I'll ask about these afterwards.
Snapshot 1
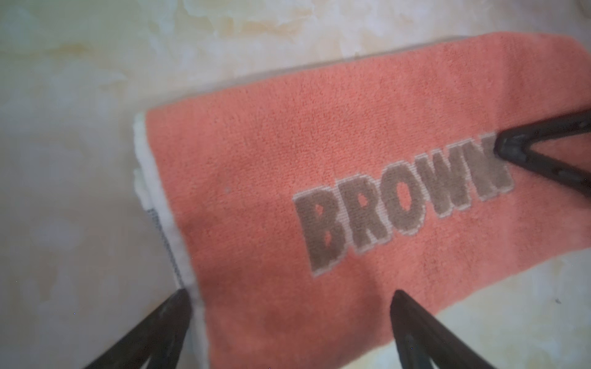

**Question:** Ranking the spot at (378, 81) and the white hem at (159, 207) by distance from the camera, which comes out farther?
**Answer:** The more distant is the spot at (378, 81).

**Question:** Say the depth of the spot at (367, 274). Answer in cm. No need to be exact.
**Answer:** Its depth is about 11 centimeters.

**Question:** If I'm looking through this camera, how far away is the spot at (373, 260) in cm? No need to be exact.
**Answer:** About 11 centimeters from the camera.

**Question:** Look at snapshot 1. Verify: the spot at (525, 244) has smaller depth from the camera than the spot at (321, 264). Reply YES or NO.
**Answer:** NO

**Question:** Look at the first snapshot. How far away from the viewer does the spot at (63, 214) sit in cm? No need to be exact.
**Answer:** Approximately 10 centimeters.

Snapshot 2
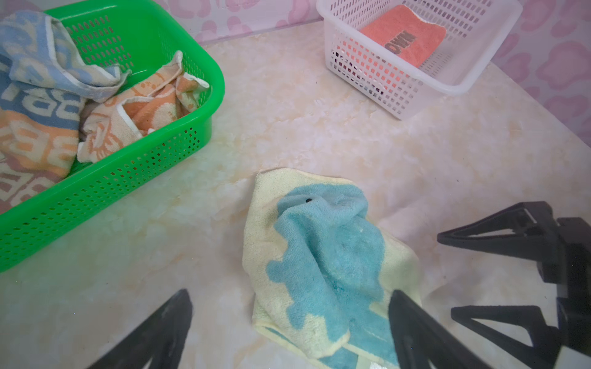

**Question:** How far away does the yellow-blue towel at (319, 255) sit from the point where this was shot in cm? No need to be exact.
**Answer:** Roughly 23 centimeters from the viewpoint.

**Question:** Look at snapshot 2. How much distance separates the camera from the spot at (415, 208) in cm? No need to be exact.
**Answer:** Estimated at 32 centimeters.

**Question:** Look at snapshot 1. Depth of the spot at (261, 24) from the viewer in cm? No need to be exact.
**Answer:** The spot at (261, 24) sits about 13 centimeters away.

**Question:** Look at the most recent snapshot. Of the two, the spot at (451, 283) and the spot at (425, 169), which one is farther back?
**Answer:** The spot at (425, 169), by depth.

